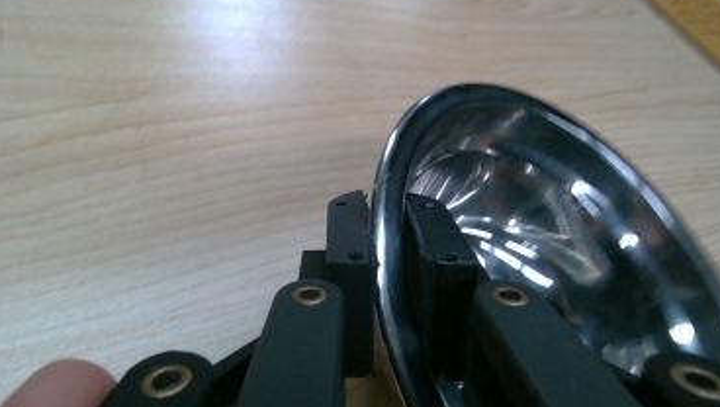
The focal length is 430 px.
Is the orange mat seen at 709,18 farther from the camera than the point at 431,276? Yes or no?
yes

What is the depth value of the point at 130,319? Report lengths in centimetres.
about 11.8 centimetres

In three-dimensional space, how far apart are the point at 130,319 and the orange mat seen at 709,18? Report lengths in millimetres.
about 543 millimetres

